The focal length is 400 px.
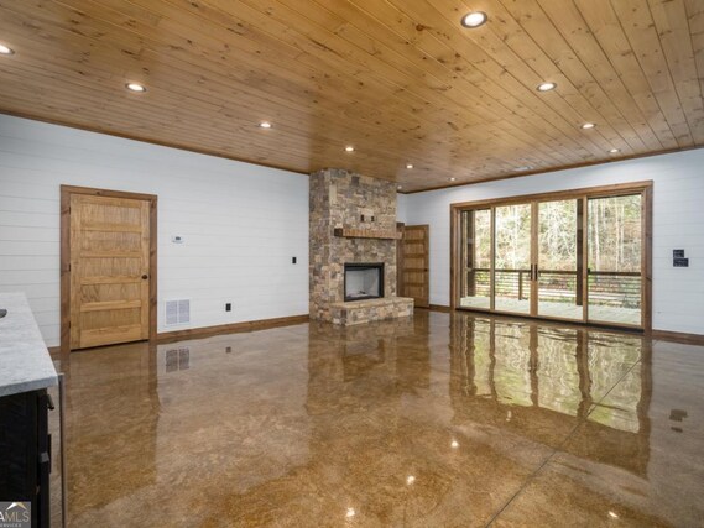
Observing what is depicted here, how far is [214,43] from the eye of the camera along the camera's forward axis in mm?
2998

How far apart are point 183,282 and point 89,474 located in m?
3.96

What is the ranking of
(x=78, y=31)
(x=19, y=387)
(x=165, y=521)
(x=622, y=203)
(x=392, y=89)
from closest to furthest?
(x=19, y=387), (x=165, y=521), (x=78, y=31), (x=392, y=89), (x=622, y=203)

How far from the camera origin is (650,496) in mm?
2056

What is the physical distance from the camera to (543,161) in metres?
6.73

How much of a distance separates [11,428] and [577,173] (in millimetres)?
8031

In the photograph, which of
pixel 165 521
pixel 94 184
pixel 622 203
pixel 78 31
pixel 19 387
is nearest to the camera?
pixel 19 387

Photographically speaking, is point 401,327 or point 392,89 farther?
point 401,327

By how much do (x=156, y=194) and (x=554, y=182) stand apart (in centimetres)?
675

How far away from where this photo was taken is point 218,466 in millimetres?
2333

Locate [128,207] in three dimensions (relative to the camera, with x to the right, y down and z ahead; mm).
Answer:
(-3075, -781, 5423)

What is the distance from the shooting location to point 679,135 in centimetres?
534

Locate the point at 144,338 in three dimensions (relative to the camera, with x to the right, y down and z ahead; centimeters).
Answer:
(-293, 105, 558)

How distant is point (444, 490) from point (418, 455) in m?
0.37

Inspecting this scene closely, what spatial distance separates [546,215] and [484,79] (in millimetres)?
4773

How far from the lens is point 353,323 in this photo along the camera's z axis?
6907mm

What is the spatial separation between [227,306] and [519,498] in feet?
17.4

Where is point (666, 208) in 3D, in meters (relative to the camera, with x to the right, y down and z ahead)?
(4.81, -0.85, 6.14)

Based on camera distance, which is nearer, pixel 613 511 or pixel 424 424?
pixel 613 511

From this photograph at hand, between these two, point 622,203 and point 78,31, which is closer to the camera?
point 78,31

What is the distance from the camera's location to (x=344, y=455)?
2.47 metres

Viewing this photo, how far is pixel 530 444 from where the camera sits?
8.57 feet

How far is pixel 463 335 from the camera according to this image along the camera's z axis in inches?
241
